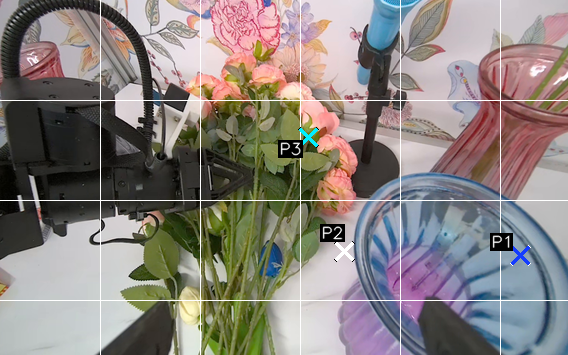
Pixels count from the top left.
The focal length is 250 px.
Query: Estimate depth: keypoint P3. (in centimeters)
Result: It's 38.9 centimetres away.
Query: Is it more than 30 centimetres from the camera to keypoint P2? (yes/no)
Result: yes
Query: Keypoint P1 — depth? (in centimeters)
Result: 13.0 centimetres.
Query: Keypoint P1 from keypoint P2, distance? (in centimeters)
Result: Roughly 23.8 centimetres in a straight line.
